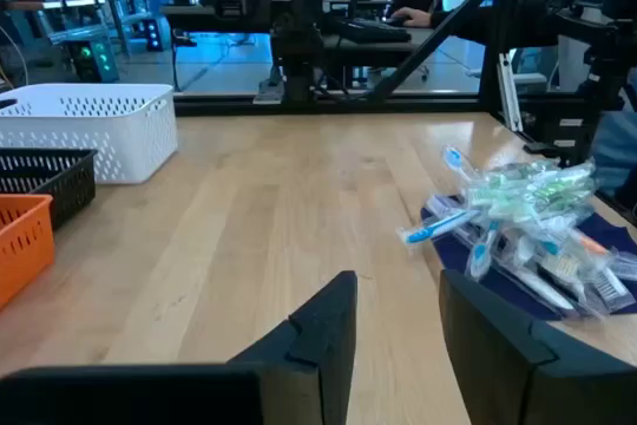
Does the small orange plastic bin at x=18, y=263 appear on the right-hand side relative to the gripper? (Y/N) N
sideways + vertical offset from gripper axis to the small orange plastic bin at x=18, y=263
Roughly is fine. left by 27 cm, then down by 8 cm
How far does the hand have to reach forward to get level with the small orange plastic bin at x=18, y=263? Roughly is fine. 16 cm
